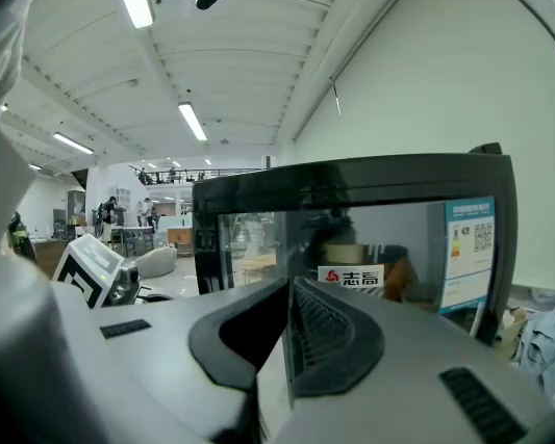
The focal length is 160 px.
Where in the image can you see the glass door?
[378, 240]

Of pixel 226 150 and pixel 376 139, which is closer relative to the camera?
pixel 376 139

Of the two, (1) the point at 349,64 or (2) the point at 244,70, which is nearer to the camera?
(1) the point at 349,64

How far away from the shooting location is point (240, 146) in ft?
11.937

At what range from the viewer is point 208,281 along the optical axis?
191 mm

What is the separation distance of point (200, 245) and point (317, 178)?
160 millimetres

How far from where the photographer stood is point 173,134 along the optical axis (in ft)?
9.482

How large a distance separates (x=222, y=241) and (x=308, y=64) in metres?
2.280

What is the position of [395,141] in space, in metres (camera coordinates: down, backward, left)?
(-0.537, -0.817, -0.801)

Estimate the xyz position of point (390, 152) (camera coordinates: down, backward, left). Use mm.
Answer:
(-480, -874, -797)

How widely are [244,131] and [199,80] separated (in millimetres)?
1610

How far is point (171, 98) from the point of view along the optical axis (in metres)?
1.648

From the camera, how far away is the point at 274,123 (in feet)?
9.492

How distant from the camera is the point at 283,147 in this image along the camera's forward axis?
124.39 inches

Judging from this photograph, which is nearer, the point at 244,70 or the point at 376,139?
the point at 376,139

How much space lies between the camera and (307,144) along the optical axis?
7.755 ft

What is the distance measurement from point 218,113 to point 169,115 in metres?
0.943

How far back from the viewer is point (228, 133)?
10.393ft
